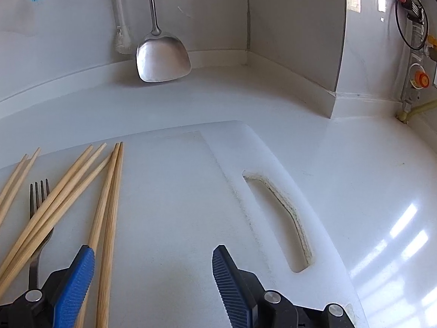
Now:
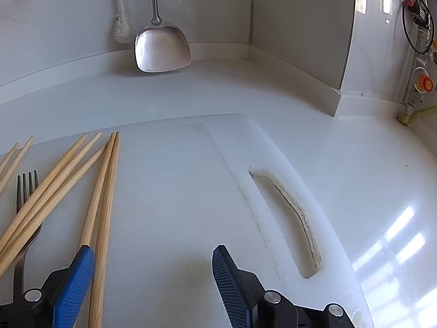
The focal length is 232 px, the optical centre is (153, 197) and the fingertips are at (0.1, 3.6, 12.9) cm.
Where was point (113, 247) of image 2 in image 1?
[119, 248]
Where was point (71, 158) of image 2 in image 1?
[79, 167]
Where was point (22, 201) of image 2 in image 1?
[35, 207]
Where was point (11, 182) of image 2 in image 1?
[22, 190]
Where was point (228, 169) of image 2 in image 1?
[221, 173]
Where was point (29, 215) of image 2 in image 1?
[42, 220]
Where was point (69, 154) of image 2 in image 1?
[78, 163]
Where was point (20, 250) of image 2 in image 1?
[33, 252]
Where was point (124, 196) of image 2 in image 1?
[129, 201]
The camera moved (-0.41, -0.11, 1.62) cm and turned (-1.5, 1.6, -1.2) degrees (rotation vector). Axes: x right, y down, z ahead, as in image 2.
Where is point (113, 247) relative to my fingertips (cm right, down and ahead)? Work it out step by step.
Match in image 1: (119, 248)
Lens distortion: small
Corrected for the turn = (119, 248) rotated by (1.5, -1.6, 1.2) degrees = (112, 241)
Parallax in y = 241 - 247 = -6 px, too small to triangulate
Depth by eye ≈ 13.7 cm
Right of the camera ≈ -2.4 cm
Down from the camera ≈ 3.1 cm
From the fingertips = (right, down, depth) - fingertips = (-2.4, 3.1, 13.7) - (0.1, 3.6, 12.9) = (-2.5, -0.5, 0.8) cm
Is that point where the fingertips would close? maybe
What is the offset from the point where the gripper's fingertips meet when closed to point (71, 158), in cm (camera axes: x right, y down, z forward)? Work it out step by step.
Match in image 1: (79, 167)
Lens distortion: small
Corrected for the turn = (79, 167) rotated by (1.5, -1.6, 1.2) degrees = (72, 159)
Parallax in x = 72 - 71 = 1 px, too small to triangulate
Depth by eye ≈ 17.4 cm
Right of the camera ≈ -6.6 cm
Down from the camera ≈ -3.1 cm
From the fingertips = (right, down, depth) - fingertips = (-6.6, -3.1, 17.4) - (0.1, 3.6, 12.9) = (-6.7, -6.7, 4.5) cm
Is that point where the fingertips would close? no
